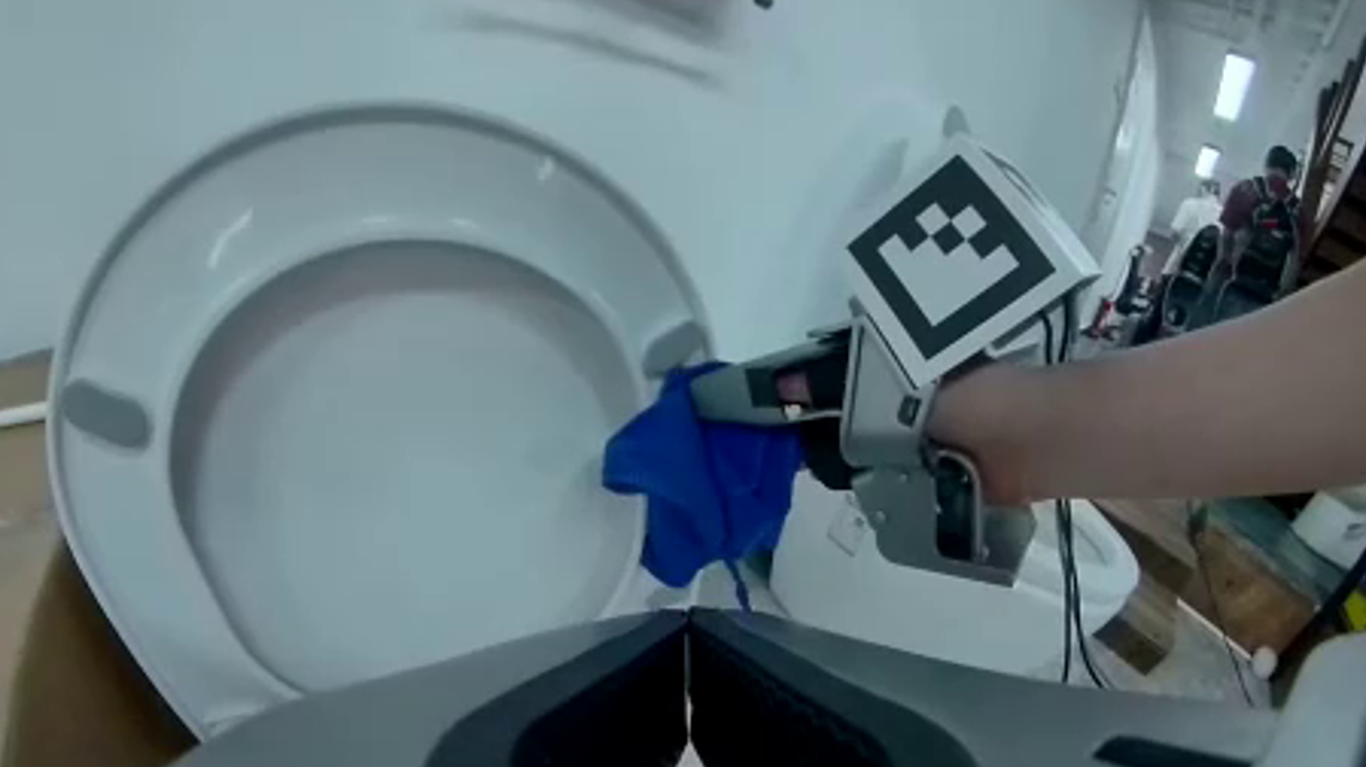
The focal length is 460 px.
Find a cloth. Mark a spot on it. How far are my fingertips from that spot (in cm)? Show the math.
Where the fingertips would meet: at (719, 592), depth ≈ 11.0 cm
Cloth: at (713, 485), depth ≈ 25.8 cm
Ahead = object depth - fingertip depth = 25.8 - 11.0 = 14.8 cm
Right of the fingertips ≈ 0.7 cm
Down from the fingertips ≈ 0.6 cm
Straight-line distance = sqrt(ahead^2 + right^2 + down^2) = sqrt(14.8^2 + 0.7^2 + 0.6^2) = 14.8 cm
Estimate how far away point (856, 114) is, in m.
0.654
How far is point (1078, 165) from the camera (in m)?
1.530
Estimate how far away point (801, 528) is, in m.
0.854
